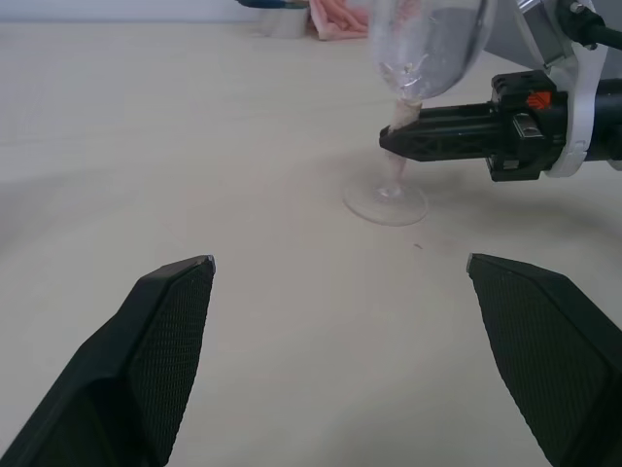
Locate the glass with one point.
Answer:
[428,50]

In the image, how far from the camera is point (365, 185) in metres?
0.30

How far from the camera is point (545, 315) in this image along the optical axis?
72mm

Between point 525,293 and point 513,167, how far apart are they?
191 mm

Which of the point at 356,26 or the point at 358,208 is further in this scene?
the point at 356,26

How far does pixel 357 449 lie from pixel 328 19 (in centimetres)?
71.0

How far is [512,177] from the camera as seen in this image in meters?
0.25

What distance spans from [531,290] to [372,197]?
0.712 ft

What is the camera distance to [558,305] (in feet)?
0.23

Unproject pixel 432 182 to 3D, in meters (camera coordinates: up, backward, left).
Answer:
(0.043, -0.315, -0.099)

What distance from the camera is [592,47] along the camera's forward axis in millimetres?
196

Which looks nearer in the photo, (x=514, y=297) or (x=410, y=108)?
(x=514, y=297)

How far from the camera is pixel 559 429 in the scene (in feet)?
0.22

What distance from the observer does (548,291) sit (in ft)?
0.24

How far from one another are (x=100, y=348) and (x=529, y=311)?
0.259 feet

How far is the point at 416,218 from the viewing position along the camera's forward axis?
0.27 m

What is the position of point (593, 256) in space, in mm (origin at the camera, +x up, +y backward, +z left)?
(-14, -251, -185)
